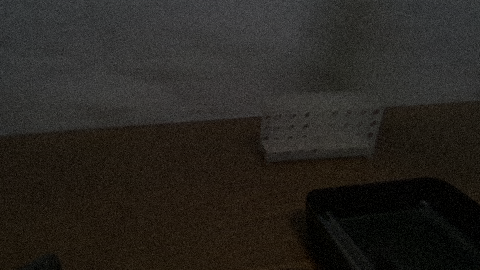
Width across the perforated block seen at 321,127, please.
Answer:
My estimate is 0.104 m.
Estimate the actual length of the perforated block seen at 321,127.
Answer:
It comes to about 0.190 m.
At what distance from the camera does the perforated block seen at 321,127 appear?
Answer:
Estimated at 0.485 m.
